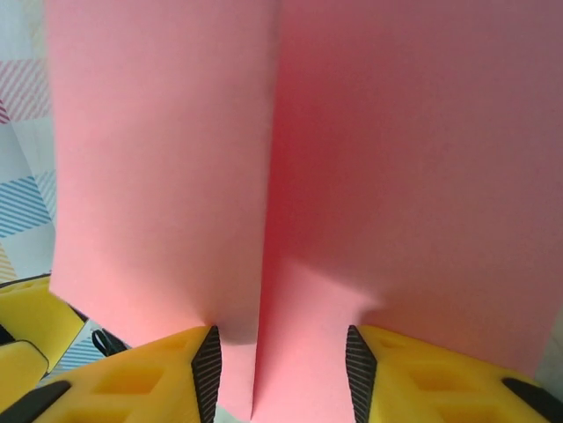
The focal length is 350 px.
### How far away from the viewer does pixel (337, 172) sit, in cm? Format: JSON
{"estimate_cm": 8.1}

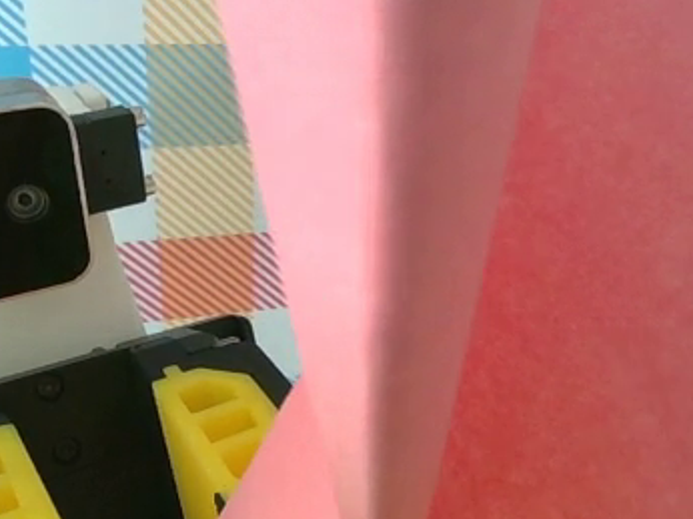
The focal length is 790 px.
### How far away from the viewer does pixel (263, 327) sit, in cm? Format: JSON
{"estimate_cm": 76.4}

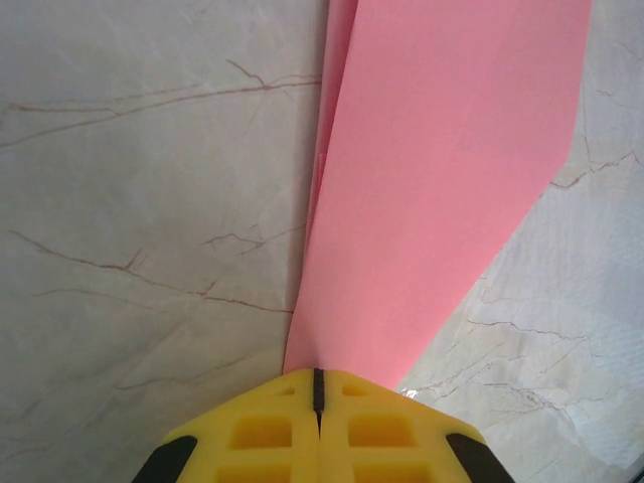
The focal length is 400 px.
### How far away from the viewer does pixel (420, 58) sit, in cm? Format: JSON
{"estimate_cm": 8.8}

